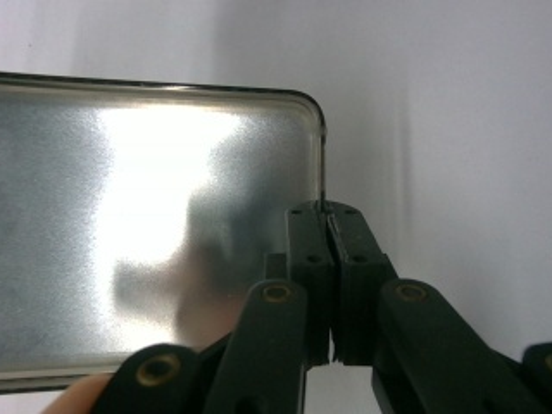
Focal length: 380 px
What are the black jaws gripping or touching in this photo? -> They are at the right-hand edge of a shiny silver, tray-like object with a rounded corner.
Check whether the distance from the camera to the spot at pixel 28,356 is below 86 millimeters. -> nope
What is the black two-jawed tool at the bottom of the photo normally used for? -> It is used for grasping and moving objects.
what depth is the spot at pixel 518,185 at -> Looks like 119 millimeters.
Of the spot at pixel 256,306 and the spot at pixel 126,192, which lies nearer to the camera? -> Pretty sure it's the spot at pixel 256,306.
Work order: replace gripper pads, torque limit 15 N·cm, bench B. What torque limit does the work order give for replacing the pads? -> 15 N·cm
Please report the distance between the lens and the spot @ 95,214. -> About 109 millimeters from the camera.
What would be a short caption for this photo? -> Black gripper at a shiny tray's edge
